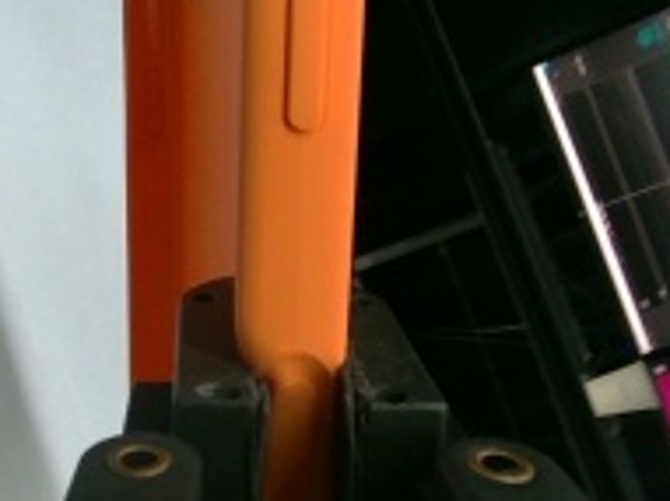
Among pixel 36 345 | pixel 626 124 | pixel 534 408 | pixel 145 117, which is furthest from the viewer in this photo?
pixel 534 408

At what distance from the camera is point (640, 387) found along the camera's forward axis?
1189mm

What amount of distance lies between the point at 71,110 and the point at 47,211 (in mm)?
54

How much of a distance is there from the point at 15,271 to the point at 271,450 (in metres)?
0.152

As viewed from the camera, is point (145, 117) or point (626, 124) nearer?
point (145, 117)

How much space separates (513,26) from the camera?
4.258ft

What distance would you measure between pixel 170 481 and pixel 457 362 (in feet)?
5.316

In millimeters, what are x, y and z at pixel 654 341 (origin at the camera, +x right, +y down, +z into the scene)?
(515, 152, 1357)

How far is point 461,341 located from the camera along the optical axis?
64.46 inches

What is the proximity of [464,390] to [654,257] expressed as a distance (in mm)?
494

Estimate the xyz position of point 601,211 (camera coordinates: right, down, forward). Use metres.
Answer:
(0.424, -0.061, 1.338)

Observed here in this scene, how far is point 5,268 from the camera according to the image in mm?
201

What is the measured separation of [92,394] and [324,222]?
0.164 metres

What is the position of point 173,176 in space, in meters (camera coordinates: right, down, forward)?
(-0.028, -0.013, 0.128)

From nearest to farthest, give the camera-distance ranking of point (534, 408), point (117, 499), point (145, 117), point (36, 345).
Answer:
1. point (117, 499)
2. point (145, 117)
3. point (36, 345)
4. point (534, 408)

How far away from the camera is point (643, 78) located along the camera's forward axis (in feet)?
4.153

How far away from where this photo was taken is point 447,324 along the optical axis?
1635 millimetres

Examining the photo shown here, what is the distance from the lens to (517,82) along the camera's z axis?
130.7 centimetres

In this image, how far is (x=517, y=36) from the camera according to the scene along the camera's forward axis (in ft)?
4.234

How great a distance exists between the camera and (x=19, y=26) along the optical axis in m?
0.253

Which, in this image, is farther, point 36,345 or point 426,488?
point 36,345

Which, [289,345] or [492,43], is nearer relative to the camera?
[289,345]
